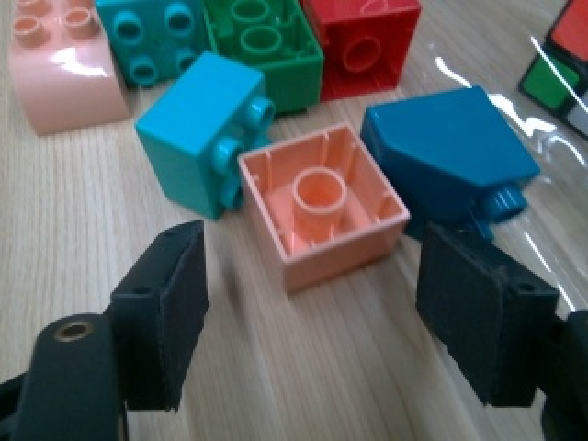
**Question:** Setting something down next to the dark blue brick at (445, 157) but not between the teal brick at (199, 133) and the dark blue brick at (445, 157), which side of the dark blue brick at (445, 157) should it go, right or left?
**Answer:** right

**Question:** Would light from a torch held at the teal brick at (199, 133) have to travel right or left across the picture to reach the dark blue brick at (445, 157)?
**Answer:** right

